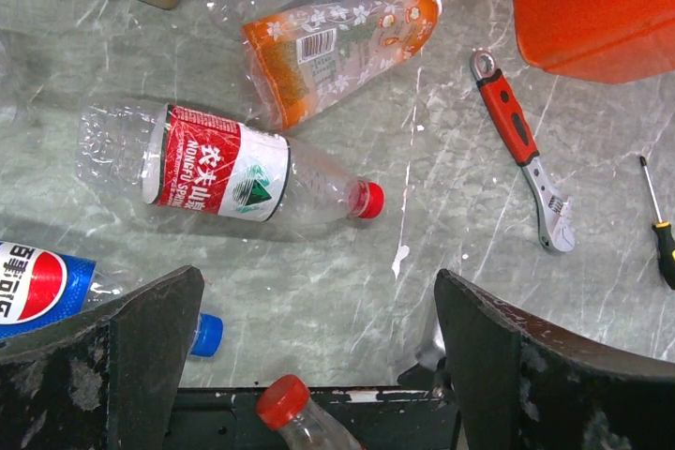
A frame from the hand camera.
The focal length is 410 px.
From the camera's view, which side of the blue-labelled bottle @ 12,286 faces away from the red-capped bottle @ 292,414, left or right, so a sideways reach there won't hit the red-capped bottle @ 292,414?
Left.

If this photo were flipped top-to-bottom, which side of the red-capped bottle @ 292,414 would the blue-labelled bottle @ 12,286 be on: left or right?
Left.

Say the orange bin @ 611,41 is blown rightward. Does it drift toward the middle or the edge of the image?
The edge.

